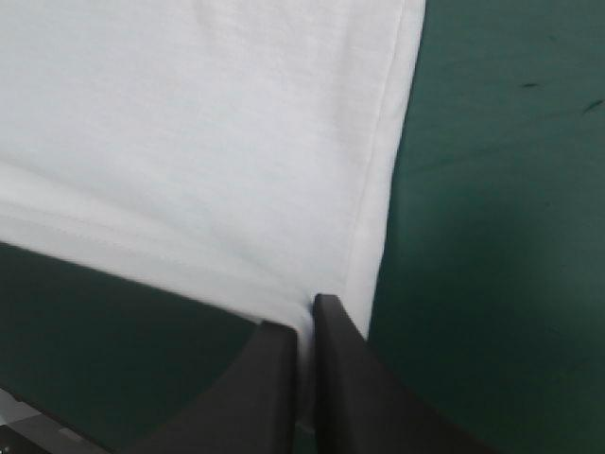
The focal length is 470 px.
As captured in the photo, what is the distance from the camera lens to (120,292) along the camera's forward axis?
19.9cm

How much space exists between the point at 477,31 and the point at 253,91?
0.08 metres

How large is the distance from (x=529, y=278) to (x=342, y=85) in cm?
8.8

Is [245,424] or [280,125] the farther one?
[280,125]

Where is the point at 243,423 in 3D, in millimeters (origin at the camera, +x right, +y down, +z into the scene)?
(-8, 30, 66)

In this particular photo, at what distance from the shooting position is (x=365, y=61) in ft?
0.54

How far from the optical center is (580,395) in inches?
5.54

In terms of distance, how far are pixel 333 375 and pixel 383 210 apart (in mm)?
86

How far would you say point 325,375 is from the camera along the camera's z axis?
0.279 ft

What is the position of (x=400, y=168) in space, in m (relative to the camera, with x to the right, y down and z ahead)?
(0.034, -0.012, 0.159)

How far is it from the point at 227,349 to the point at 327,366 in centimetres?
10.6

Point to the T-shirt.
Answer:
[209,132]

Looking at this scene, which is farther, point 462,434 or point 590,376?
point 590,376

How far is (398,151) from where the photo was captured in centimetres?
16.0

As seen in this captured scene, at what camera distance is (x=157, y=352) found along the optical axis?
0.19m

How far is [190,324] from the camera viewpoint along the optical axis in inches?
7.38

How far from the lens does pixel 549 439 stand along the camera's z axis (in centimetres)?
14.4
